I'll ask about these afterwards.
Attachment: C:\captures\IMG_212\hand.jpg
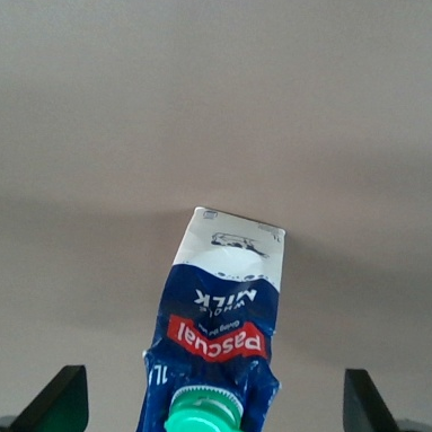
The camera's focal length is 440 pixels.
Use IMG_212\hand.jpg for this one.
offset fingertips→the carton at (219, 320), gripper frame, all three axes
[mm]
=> Left 3 mm, then up 2 mm, then forward 58 mm.
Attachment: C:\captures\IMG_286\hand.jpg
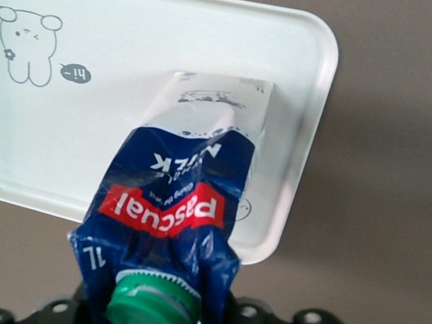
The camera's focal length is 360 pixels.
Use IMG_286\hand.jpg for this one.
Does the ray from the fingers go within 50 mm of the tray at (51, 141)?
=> Nope.
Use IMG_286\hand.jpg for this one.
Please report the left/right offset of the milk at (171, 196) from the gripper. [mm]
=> Right 6 mm.
